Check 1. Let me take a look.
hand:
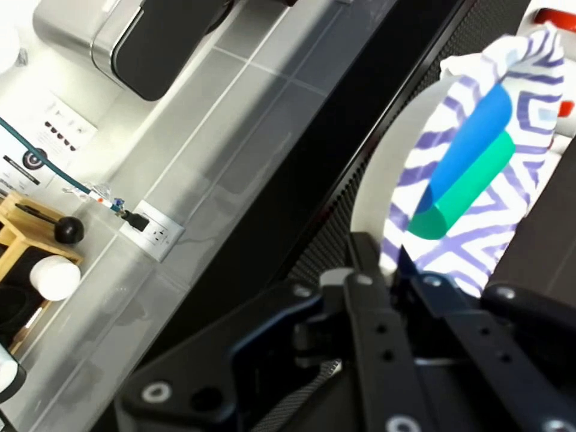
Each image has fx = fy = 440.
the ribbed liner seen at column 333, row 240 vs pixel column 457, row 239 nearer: Pixel column 457, row 239.
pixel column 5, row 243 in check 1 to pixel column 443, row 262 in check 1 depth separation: 44.9 cm.
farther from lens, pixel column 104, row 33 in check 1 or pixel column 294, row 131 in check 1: Pixel column 294, row 131 in check 1.
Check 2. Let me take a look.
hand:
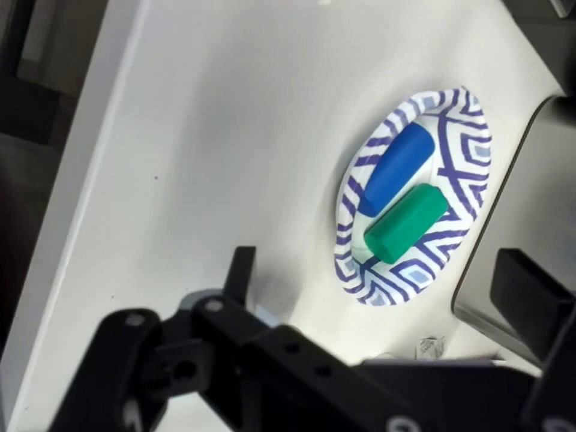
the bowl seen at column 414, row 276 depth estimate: 35.5 cm.
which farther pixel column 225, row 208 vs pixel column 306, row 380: Pixel column 225, row 208.
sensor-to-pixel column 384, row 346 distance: 40.7 cm.
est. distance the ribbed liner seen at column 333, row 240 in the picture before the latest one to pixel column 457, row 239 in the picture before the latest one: 12.5 cm.
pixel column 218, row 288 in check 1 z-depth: 31.0 cm.
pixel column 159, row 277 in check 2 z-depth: 22.5 cm.
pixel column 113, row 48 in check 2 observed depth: 17.9 cm.
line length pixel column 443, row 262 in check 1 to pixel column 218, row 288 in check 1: 15.4 cm.
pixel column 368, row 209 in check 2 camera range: 29.9 cm.
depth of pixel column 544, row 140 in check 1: 21.8 cm.
